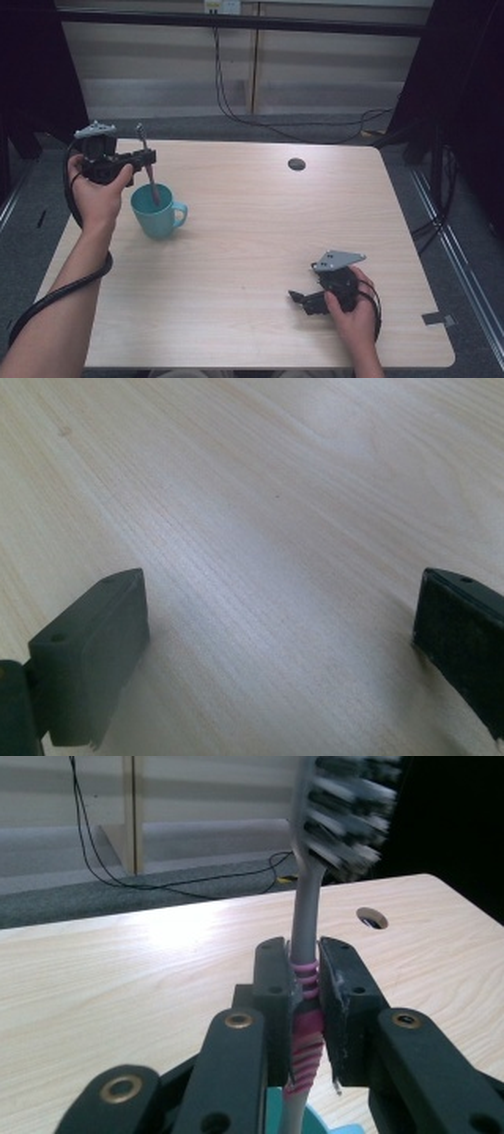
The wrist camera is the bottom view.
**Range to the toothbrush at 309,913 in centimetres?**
9 centimeters.

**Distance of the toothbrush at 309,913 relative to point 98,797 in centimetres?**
137 centimeters.

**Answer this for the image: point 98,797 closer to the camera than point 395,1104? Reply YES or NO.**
NO.

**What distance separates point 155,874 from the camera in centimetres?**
156 centimeters.

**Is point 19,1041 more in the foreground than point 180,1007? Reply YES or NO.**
YES.

